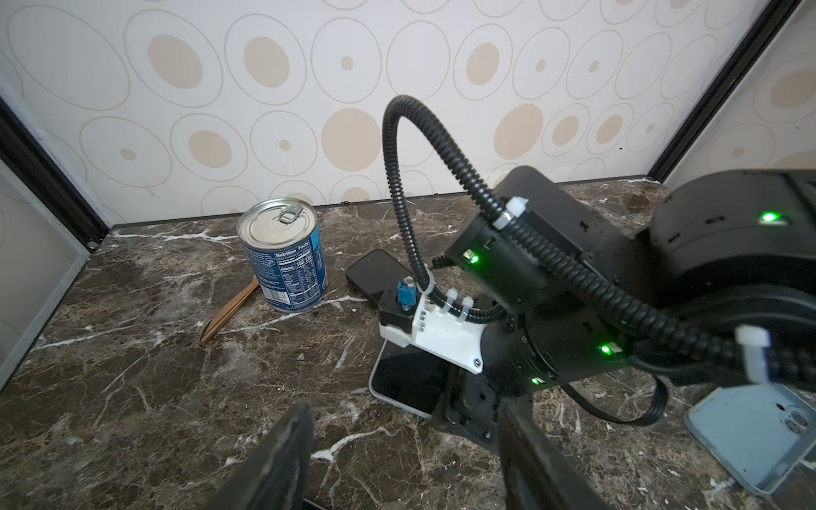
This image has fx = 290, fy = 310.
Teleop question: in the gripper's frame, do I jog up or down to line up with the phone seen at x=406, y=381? It's down.
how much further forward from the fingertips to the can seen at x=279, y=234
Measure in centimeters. 23.2 cm ahead.
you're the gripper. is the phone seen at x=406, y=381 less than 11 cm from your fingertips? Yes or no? No.
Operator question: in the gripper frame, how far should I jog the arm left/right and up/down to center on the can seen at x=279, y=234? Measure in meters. It's 0.135 m left and 0.036 m down.
